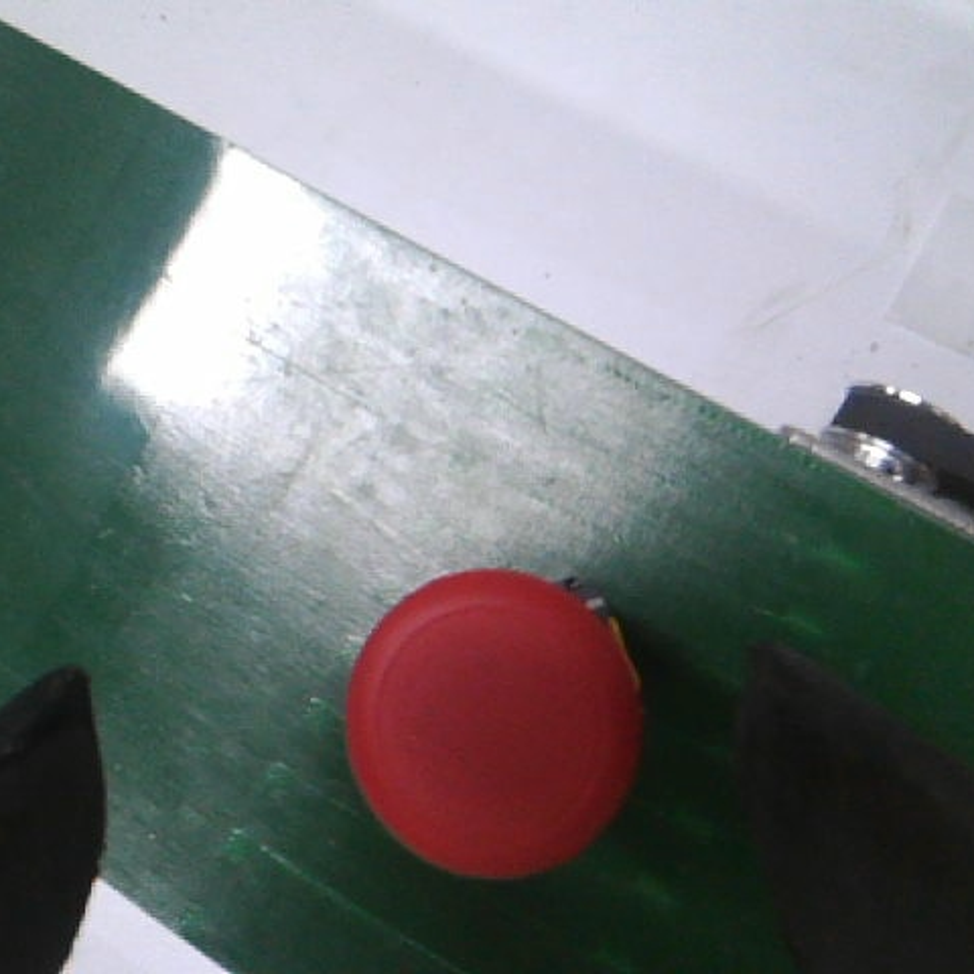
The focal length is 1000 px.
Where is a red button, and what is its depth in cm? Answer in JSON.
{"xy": [494, 699], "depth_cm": 13.1}
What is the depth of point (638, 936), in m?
0.19
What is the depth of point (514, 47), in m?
0.29
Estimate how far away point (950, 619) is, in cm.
19.0
